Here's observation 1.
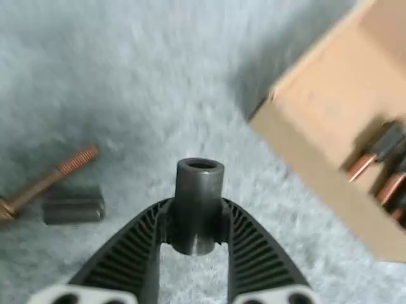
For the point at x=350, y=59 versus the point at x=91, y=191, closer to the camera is the point at x=91, y=191.
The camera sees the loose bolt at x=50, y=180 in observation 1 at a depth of 188 mm.
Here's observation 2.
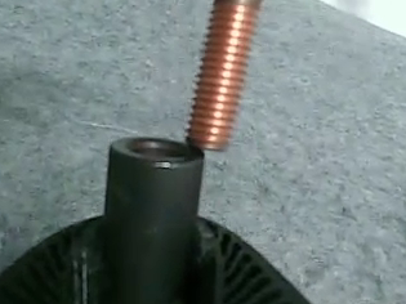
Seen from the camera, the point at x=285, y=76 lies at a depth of 373 mm.
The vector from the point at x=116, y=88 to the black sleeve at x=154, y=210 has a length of 230 mm.
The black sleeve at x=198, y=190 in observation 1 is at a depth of 108 mm.
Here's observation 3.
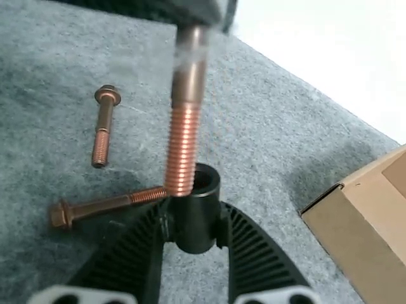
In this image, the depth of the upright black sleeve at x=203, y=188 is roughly 109 mm.
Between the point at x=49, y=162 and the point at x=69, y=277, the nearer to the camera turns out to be the point at x=69, y=277.
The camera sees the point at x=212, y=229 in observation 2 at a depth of 117 mm.
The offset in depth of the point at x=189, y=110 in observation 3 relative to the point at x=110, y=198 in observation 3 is -95 mm.
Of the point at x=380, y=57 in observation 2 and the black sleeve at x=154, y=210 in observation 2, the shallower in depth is the black sleeve at x=154, y=210 in observation 2.
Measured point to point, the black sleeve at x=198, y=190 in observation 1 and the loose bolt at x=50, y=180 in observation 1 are 129 mm apart.
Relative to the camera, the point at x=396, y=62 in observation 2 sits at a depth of 408 mm.
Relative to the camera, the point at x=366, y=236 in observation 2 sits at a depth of 286 mm.
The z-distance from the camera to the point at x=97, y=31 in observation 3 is 302 mm.
